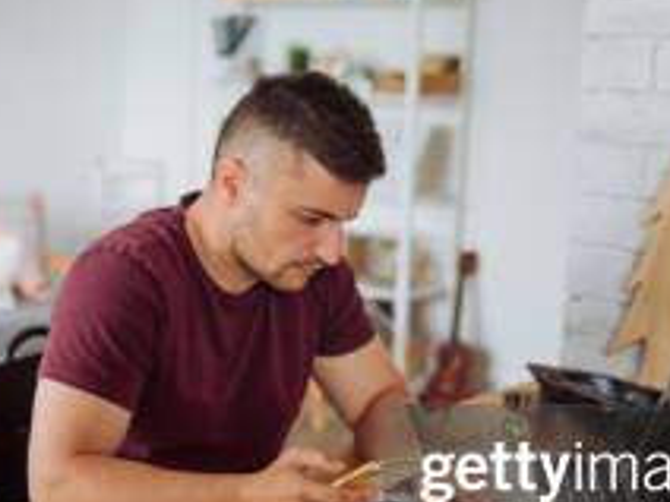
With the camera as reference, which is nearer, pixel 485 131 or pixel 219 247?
pixel 219 247

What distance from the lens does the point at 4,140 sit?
5555mm

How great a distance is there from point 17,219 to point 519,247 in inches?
72.2

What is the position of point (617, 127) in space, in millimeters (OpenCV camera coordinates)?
(423, -184, 2102)

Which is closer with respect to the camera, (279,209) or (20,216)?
(279,209)

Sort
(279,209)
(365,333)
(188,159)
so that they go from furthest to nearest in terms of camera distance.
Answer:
(188,159) → (365,333) → (279,209)

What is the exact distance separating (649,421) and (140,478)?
54 cm

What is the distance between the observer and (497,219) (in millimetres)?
4931

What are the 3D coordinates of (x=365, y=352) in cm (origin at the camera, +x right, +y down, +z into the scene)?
(4, 15, 201)

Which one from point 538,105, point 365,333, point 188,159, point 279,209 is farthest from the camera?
point 188,159

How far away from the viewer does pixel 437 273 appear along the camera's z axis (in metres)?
5.15

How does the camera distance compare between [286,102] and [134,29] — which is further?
[134,29]

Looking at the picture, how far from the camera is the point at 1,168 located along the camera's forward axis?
5.56 m

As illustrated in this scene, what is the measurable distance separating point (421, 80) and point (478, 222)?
1.82 ft

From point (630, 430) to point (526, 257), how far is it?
11.3 feet

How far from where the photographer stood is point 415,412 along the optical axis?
1.98 meters

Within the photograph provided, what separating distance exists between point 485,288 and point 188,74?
5.45ft

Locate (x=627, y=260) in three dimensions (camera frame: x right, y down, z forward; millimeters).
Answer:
(444, 16, 2121)

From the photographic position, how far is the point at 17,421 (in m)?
2.03

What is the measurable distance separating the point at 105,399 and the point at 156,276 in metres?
0.18

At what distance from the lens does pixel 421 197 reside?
510cm

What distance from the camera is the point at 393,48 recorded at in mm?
5177

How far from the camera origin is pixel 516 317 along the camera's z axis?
494cm
